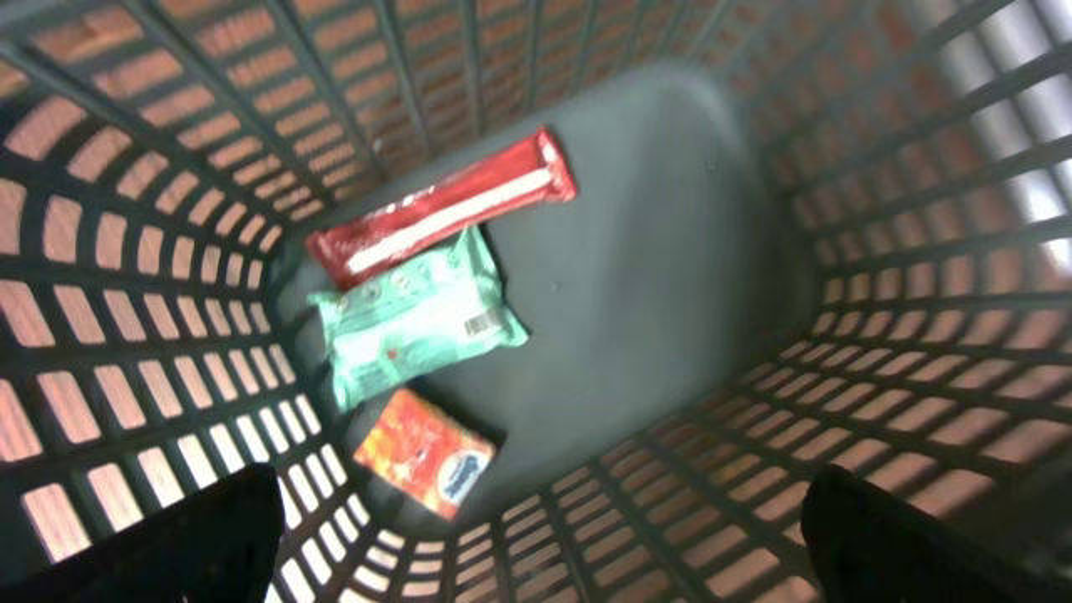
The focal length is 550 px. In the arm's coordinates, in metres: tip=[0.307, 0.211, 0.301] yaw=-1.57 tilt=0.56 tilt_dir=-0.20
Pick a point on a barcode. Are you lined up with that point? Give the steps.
Barcode: pixel (486, 320)
Spot straight below the gripper: (485, 389)
Gap right in the image ≈ -0.001 m
Gap up in the image ≈ 0.045 m
Image right, in the arm's axes = (cos(yaw), sin(yaw)) = (cos(-1.57), sin(-1.57)) = (0.001, -1.000)
Image up, in the arm's axes = (-sin(yaw), cos(yaw)) = (1.000, 0.001)
Move = gap right × image right + gap up × image up = -0.001 × (0.001, -1.000) + 0.045 × (1.000, 0.001) = (0.045, 0.001) m
New position = tip + move = (0.307, 0.211) + (0.045, 0.001) = (0.352, 0.212) m
Length of the move = √(0.045² + 0.001²) = 0.045 m
Lined up (within 0.02 m)? 0.045 ≥ 0.02, so no
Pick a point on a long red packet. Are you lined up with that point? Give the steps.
Long red packet: pixel (523, 176)
Spot straight below the gripper: (485, 389)
Gap right in the image ≈ 0.021 m
Gap up in the image ≈ 0.142 m
Image right, in the arm's axes = (cos(yaw), sin(yaw)) = (cos(-1.57), sin(-1.57)) = (0.001, -1.000)
Image up, in the arm's axes = (-sin(yaw), cos(yaw)) = (1.000, 0.001)
Move = gap right × image right + gap up × image up = 0.021 × (0.001, -1.000) + 0.142 × (1.000, 0.001) = (0.142, -0.021) m
New position = tip + move = (0.307, 0.211) + (0.142, -0.021) = (0.449, 0.190) m
Length of the move = √(0.142² + (-0.021)²) = 0.144 m
Lined up (within 0.02 m)? 0.144 ≥ 0.02, so no
